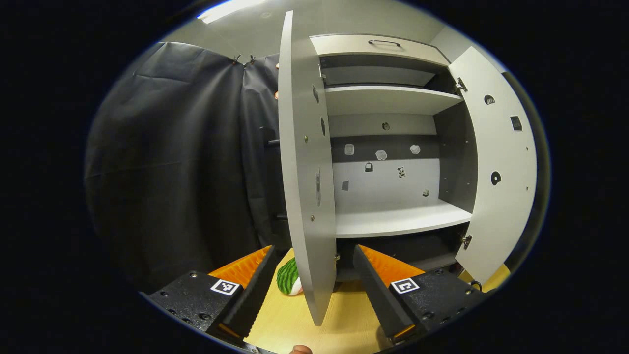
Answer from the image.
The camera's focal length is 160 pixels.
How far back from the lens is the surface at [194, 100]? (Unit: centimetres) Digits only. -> 41.6
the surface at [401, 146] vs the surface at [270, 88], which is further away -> surface at [270, 88]
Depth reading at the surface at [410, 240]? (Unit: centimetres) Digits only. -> 55.7
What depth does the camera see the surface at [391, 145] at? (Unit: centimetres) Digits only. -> 58.5
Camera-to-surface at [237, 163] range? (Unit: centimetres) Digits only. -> 65.3
